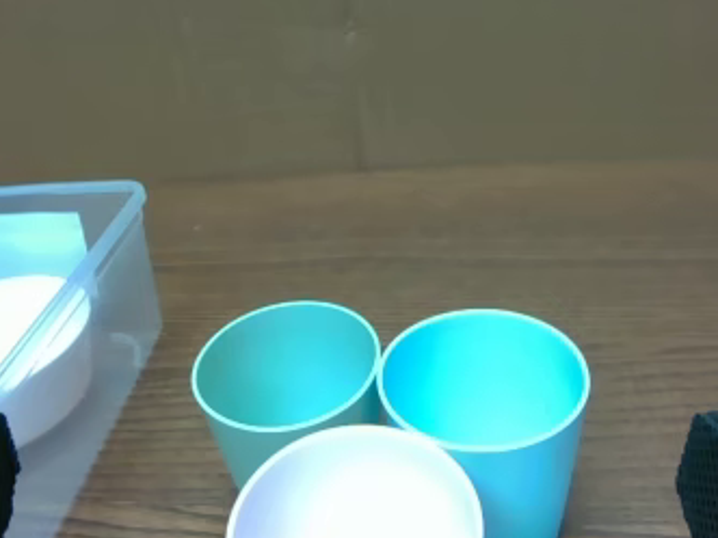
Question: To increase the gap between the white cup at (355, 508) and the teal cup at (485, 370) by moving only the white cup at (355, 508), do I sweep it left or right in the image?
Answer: left

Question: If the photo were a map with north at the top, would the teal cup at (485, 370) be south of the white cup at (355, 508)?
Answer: no

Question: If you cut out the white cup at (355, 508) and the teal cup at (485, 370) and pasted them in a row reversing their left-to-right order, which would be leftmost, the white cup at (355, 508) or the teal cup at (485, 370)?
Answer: the teal cup

